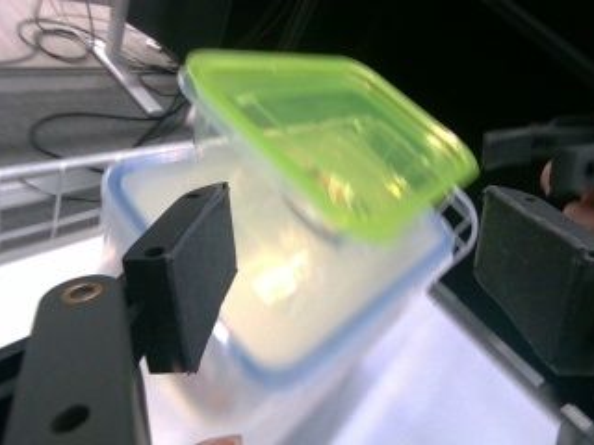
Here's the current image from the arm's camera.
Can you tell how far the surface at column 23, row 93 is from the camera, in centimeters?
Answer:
153.2 centimeters
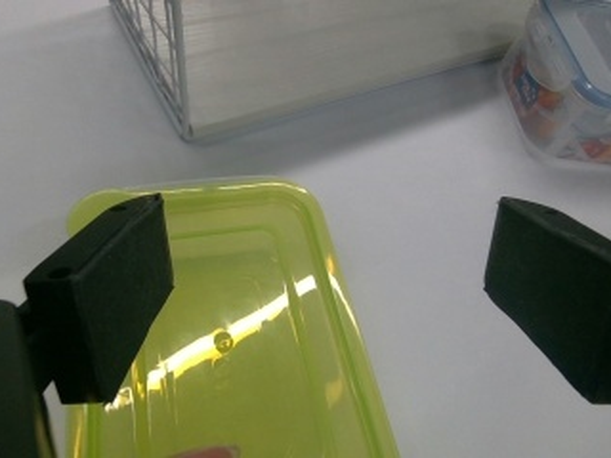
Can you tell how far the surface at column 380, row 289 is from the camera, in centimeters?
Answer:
24.0 centimeters
